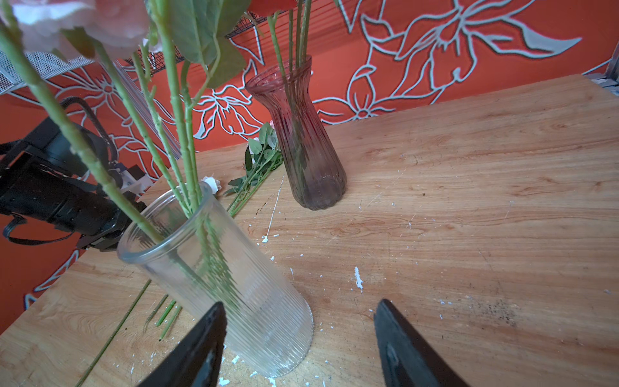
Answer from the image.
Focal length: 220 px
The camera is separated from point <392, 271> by 270 millimetres.
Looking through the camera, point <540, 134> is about 340 millimetres away.
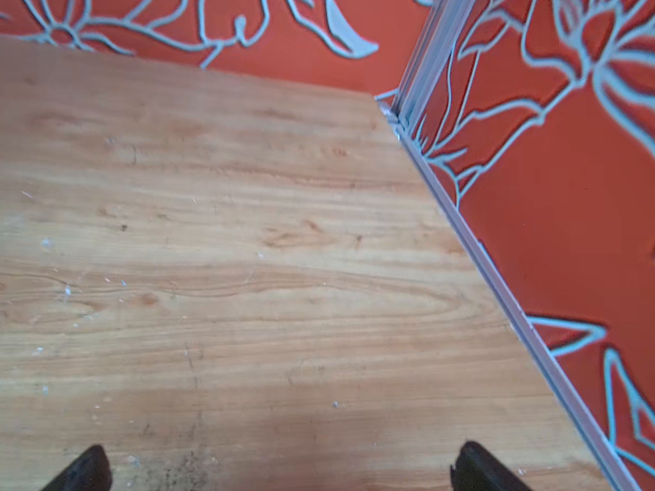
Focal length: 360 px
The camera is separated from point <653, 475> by 281 millimetres.
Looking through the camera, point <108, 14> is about 400 millimetres away.
